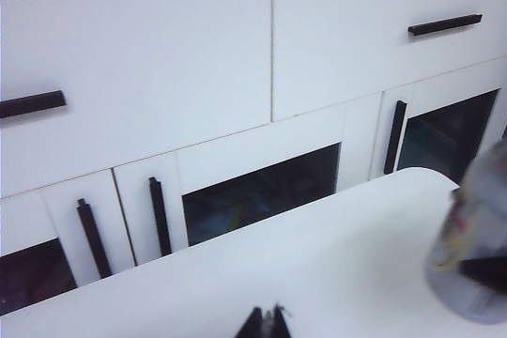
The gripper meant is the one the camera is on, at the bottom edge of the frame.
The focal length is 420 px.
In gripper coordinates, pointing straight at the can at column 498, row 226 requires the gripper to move down.
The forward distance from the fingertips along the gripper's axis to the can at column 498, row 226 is 11.7 centimeters.
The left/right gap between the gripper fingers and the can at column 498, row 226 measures 10.9 centimeters right.
